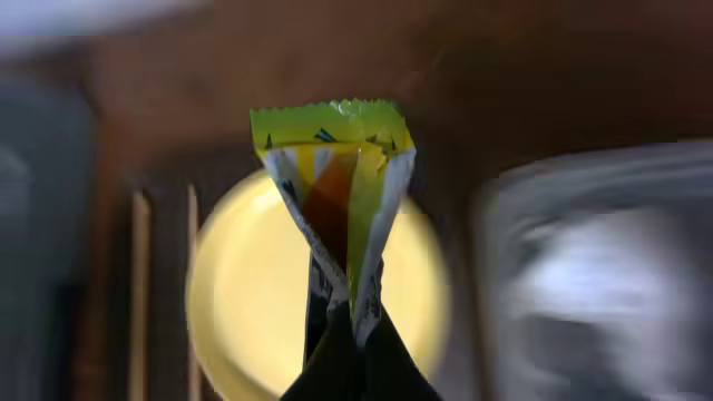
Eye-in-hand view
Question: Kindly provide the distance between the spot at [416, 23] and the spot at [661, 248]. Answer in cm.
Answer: 20.7

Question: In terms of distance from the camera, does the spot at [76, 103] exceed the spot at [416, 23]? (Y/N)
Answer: Y

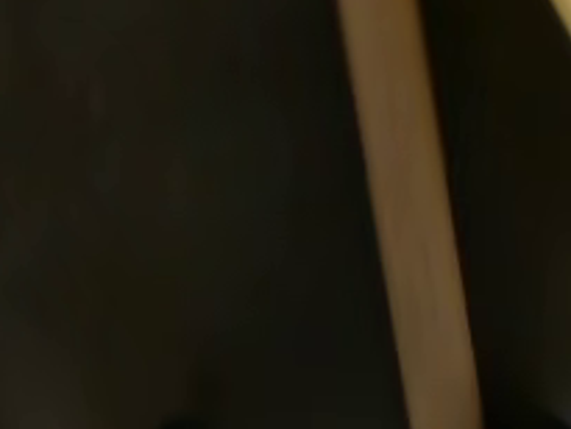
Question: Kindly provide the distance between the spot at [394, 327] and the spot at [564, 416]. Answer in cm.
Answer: 2.0

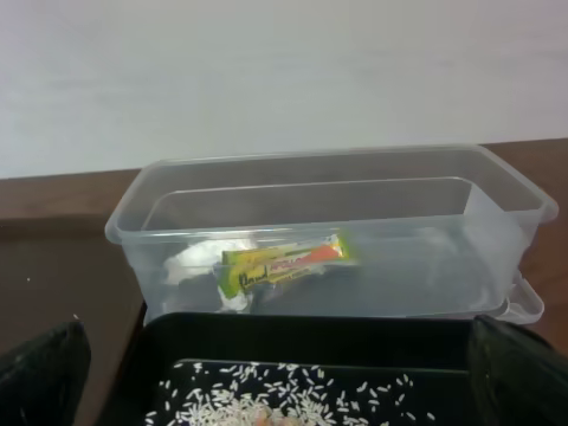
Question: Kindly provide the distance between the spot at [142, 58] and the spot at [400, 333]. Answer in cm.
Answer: 48.3

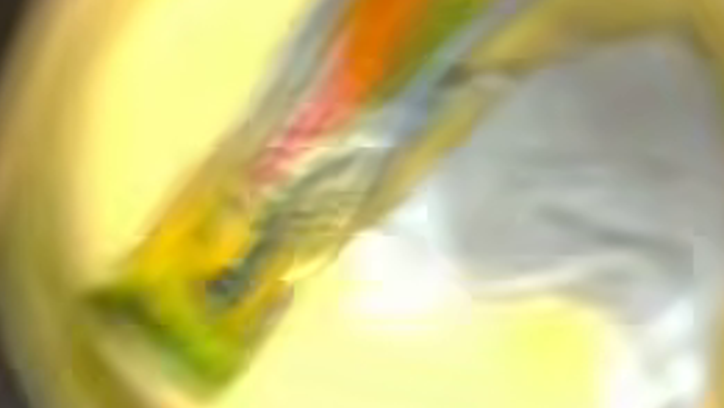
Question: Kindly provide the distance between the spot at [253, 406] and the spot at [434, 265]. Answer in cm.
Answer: 6.0

